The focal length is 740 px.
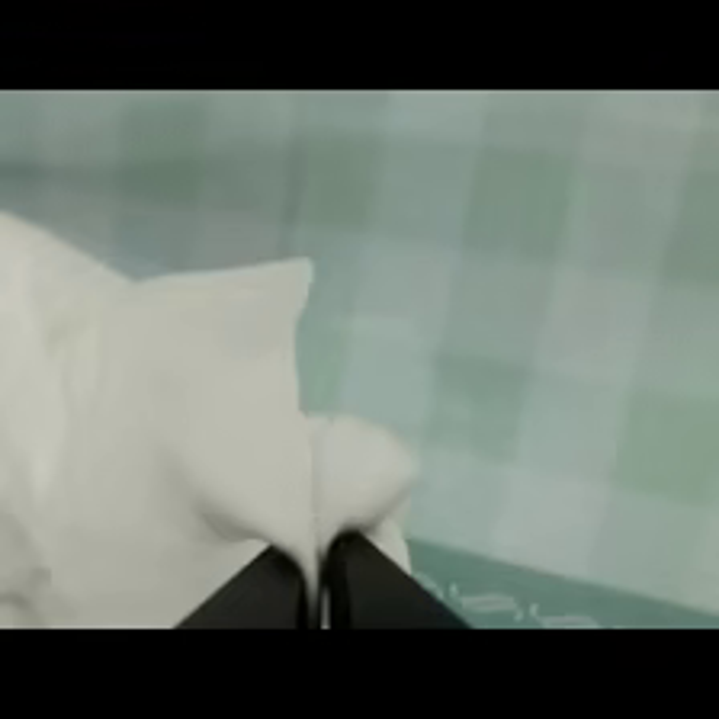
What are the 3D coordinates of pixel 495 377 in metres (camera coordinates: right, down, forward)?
(0.077, -0.009, 0.310)

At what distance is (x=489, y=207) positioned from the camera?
299 millimetres

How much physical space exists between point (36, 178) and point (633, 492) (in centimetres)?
30.0

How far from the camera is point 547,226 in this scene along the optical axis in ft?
0.97

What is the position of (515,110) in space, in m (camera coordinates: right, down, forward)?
(0.080, -0.114, 0.291)

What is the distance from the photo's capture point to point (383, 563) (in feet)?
0.55

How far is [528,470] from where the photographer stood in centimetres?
31.3

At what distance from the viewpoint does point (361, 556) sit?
0.17m

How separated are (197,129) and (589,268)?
0.579ft

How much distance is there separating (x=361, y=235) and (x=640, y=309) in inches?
4.59

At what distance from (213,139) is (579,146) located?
15.2 cm

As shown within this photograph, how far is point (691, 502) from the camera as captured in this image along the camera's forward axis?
0.30m

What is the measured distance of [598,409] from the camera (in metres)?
0.30

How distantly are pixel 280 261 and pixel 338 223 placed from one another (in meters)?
0.03

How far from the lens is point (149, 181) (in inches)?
13.09

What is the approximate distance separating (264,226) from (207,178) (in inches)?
1.35

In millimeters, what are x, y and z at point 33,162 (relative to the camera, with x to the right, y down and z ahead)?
(-129, -111, 343)

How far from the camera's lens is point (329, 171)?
1.026 ft
